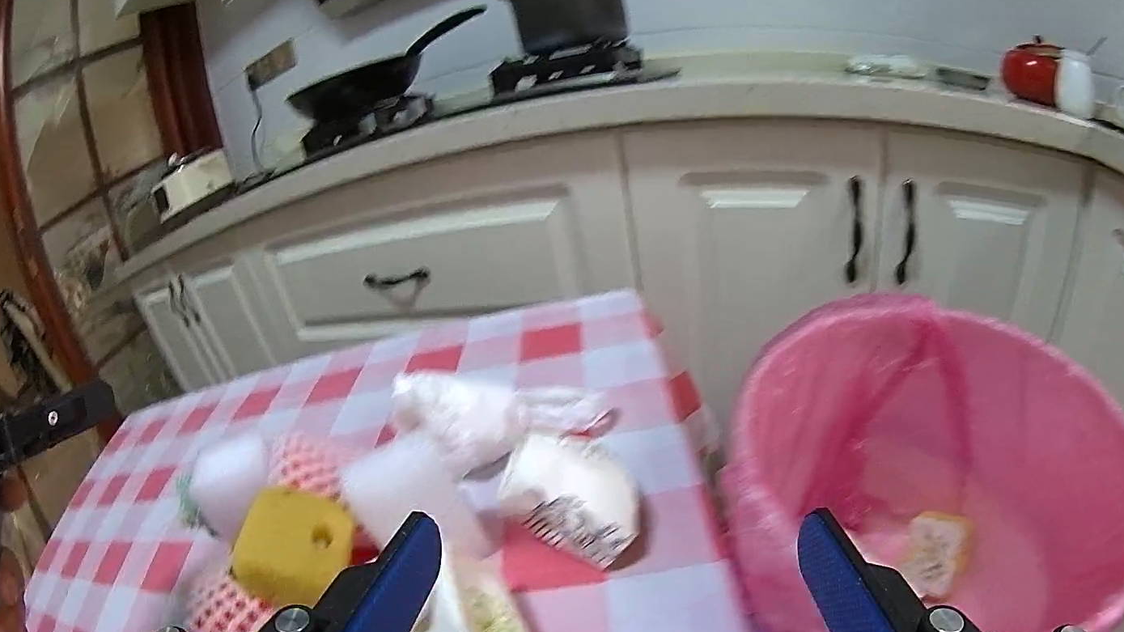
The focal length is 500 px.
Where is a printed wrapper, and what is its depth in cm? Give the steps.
Pixel: (577, 492)
Edge pixels: (509, 456), (639, 535)
Size in the image = sqrt((639 - 509)^2 + (535 - 456)^2) = 152 px
Actual size: about 7.6 cm
Depth = focal length * actual size / size in the image = 500 * 7.6 / 152 = 25.0 cm
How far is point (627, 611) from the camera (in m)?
0.228
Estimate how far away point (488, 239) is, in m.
0.624
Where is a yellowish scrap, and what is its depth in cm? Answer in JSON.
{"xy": [935, 548], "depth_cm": 31.3}
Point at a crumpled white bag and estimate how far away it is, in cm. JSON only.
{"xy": [472, 414], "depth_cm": 29.6}
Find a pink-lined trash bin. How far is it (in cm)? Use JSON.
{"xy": [947, 467], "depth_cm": 31.9}
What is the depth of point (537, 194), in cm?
57.5
